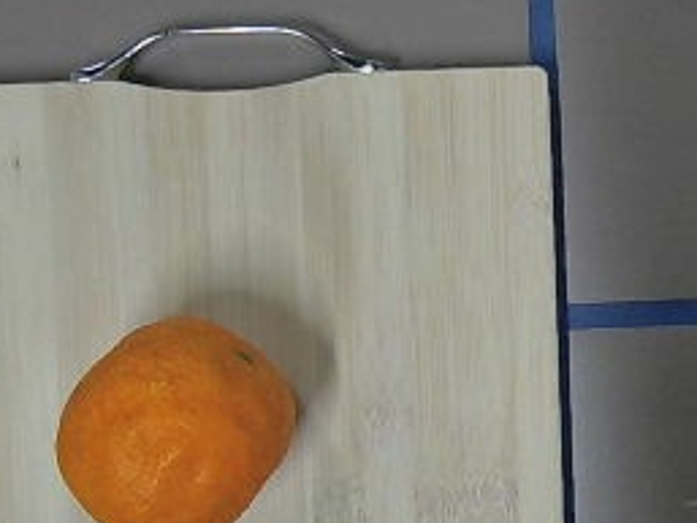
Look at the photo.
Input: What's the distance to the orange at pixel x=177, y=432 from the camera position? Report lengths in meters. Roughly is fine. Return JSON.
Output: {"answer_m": 0.43}
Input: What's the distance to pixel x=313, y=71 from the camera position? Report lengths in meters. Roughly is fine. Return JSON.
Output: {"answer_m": 0.48}
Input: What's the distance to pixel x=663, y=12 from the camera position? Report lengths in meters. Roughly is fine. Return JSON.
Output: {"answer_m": 0.45}
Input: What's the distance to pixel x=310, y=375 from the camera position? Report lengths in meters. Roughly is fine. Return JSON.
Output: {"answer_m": 0.48}
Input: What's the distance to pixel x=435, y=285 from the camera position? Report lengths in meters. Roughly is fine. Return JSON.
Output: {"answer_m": 0.47}
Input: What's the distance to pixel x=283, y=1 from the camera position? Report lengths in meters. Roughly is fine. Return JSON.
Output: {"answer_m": 0.48}
